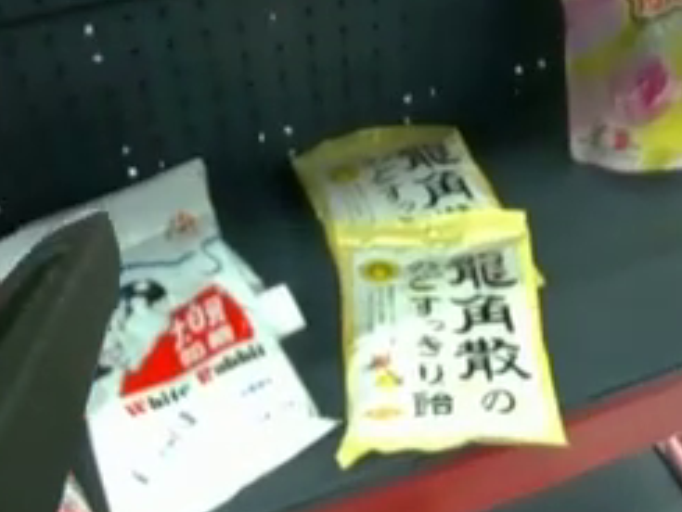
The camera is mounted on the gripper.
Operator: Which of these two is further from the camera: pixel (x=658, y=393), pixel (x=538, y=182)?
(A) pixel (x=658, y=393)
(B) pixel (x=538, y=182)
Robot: (B) pixel (x=538, y=182)
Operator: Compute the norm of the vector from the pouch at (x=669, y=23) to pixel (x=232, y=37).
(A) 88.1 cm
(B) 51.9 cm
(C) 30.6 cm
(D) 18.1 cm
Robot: (C) 30.6 cm
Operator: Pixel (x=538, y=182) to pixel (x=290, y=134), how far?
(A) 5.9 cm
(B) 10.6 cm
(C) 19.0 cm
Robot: (C) 19.0 cm
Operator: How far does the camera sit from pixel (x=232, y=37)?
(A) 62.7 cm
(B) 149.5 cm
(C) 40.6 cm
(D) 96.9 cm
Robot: (A) 62.7 cm
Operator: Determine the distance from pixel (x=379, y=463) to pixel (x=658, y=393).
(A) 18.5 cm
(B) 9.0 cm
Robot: (A) 18.5 cm
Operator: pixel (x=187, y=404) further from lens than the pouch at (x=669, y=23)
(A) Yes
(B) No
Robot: (B) No
